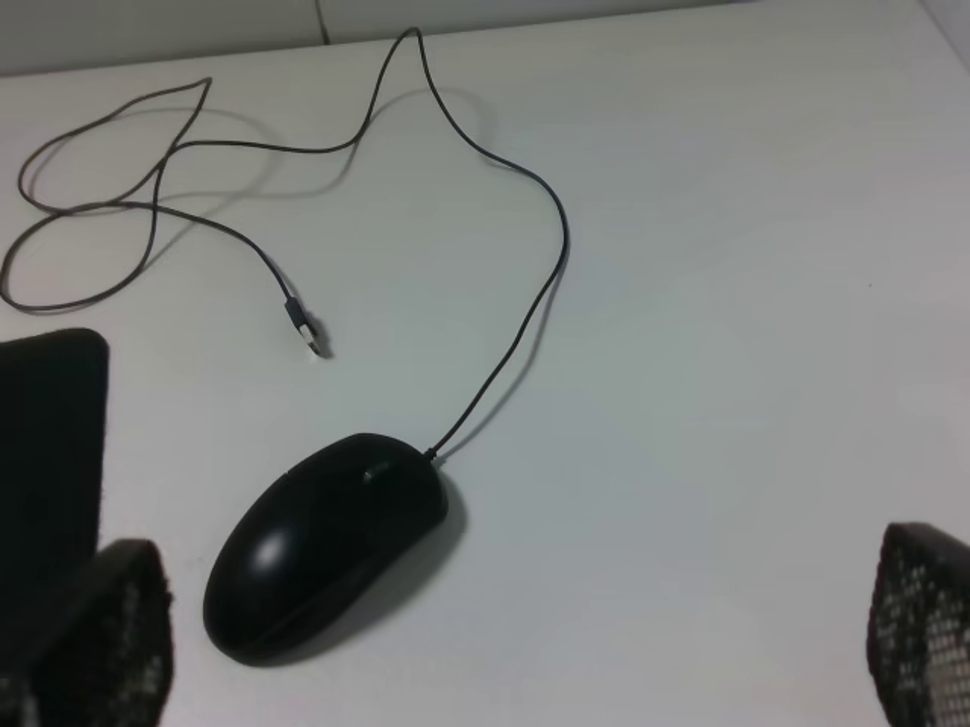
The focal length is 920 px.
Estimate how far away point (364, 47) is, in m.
0.650
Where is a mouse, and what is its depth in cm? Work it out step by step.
Pixel: (328, 546)
Opposite edges: (211, 638), (415, 449)
Size in the image = √((415 − 211)² + (638 − 449)²) = 278 px
Physical size ≈ 11.2 cm
Distance = focal length × physical size / size in the image = 920 × 11.2 / 278 = 37.1 cm
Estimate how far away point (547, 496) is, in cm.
41.9
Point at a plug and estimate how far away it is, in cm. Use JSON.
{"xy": [308, 330], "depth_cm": 47.3}
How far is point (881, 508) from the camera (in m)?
0.410
